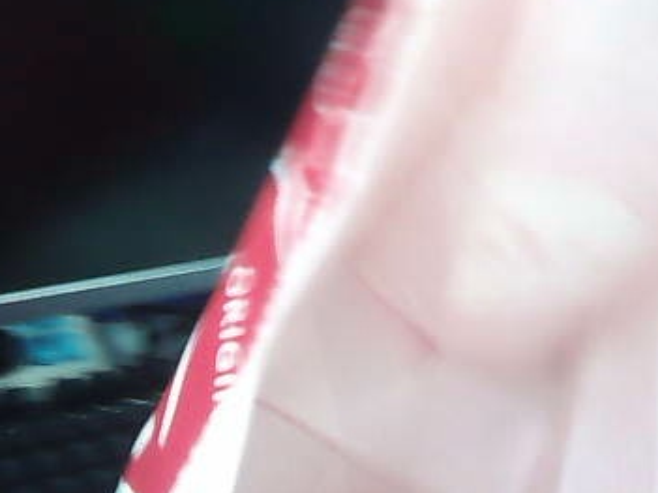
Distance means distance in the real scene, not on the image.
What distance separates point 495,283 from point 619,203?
0.120 feet

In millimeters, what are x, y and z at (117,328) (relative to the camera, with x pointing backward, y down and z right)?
(-566, 55, -141)

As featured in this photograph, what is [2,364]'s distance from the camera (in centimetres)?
51.6

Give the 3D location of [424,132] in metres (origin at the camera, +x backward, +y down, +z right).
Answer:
(-0.191, -0.026, 0.021)

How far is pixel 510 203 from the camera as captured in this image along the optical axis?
205 millimetres

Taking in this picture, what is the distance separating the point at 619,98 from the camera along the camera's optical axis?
20.1 cm

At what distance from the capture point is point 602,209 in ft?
0.693

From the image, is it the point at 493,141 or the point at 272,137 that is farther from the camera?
the point at 272,137

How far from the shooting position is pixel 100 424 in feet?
1.587

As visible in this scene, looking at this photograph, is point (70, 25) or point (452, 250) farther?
point (70, 25)

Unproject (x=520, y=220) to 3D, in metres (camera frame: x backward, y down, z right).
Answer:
(-0.207, -0.006, 0.046)

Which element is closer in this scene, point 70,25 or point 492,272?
point 492,272

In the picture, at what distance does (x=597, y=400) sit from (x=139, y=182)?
0.239 metres

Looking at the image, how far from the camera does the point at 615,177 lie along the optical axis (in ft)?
0.685

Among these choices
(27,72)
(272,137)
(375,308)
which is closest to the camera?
(375,308)

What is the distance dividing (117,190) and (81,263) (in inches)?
1.53

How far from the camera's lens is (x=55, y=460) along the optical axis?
0.455 m

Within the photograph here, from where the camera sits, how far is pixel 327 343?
7.52 inches

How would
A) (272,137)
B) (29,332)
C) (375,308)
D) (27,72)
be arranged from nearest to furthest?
(375,308), (27,72), (272,137), (29,332)

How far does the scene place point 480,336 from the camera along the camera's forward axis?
0.684 feet

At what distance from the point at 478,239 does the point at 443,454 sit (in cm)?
5.0

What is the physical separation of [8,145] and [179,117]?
0.251 feet

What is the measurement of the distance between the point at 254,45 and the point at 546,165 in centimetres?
21.5
